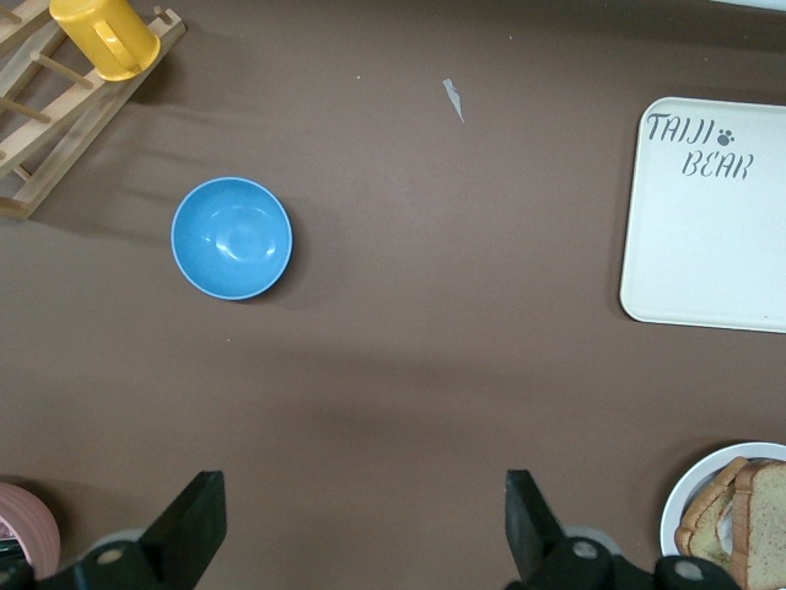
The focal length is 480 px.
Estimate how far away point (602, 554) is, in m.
0.102
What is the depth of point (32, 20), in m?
0.513
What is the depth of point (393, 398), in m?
0.584
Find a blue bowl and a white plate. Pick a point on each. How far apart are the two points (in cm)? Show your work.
Blue bowl: pixel (230, 224), depth ≈ 55.3 cm
White plate: pixel (705, 470), depth ≈ 56.3 cm
Offset across the image ≈ 63.4 cm
Depth offset = 56.3 - 55.3 = 1.0 cm
Straight-line distance = √(offset across the image² + depth offset²) = √(63.4² + 1.0²) = 63.4 cm
